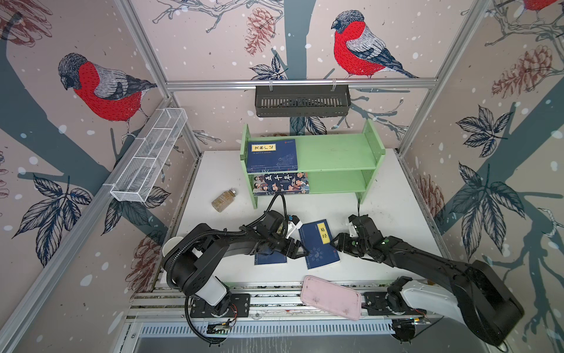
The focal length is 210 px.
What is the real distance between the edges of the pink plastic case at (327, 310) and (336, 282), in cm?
9.1
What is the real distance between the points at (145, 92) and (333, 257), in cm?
98.9
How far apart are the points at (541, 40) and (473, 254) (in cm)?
68.1
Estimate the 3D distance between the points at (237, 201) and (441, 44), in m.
1.07
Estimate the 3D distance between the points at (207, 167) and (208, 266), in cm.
81.1
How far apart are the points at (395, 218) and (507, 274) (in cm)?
37.6
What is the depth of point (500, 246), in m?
0.67
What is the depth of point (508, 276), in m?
0.66
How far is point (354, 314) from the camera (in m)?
0.70
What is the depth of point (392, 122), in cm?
112.7
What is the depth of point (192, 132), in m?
1.16
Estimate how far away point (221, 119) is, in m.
1.10
